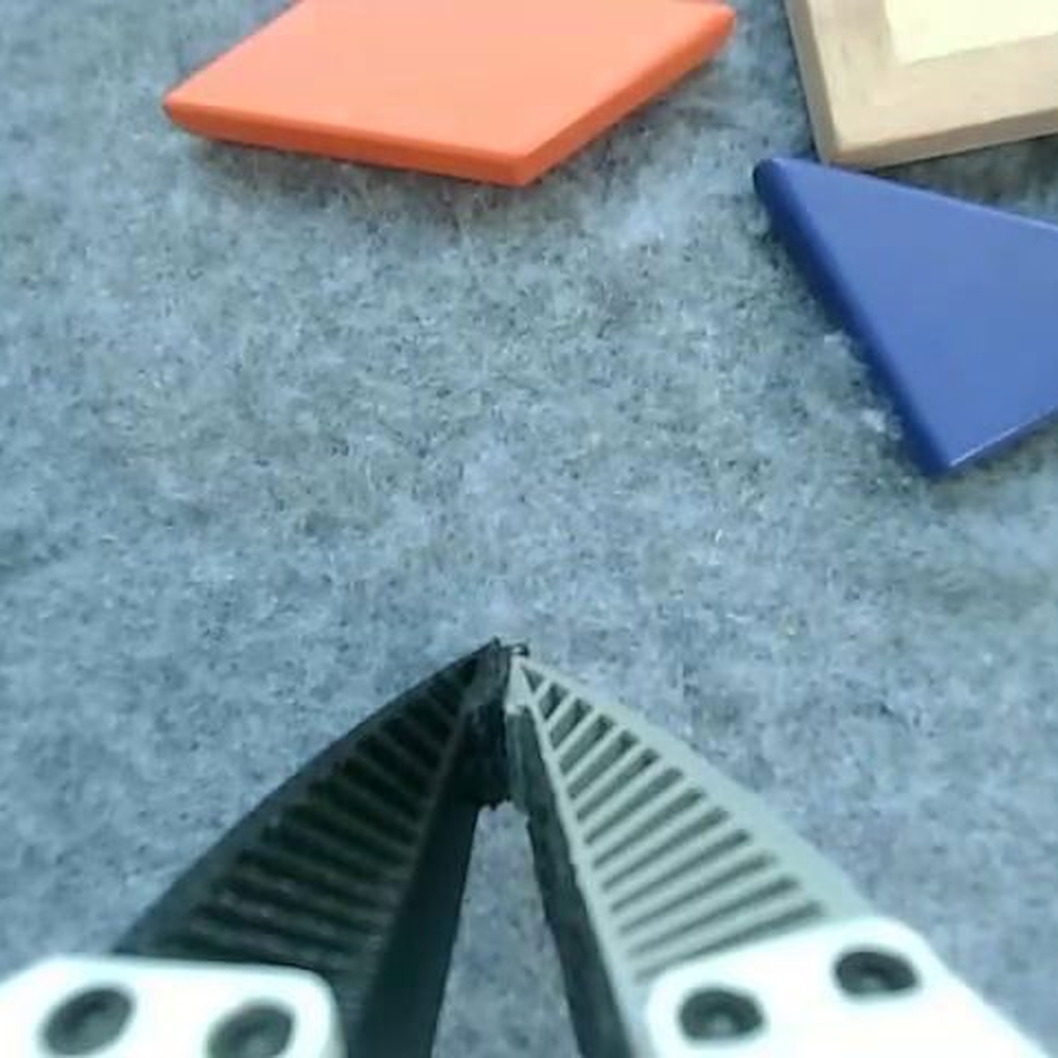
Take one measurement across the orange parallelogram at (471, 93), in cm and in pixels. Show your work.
Physical size ≈ 6.3 cm
Edge pixels: (168, 93), (660, 93)
Size in the image = 660 − 168 = 492 px
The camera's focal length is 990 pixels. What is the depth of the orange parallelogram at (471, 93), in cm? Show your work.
Distance from the camera = focal length × physical size ÷ size in the image = 990 × 6.3 ÷ 492 = 12.7 cm
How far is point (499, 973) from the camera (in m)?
0.129
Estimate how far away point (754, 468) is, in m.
0.129
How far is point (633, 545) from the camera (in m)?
0.130
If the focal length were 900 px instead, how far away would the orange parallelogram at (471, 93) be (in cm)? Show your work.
Distance from the camera = focal length × physical size ÷ size in the image = 900 × 6.3 ÷ 492 = 11.5 cm
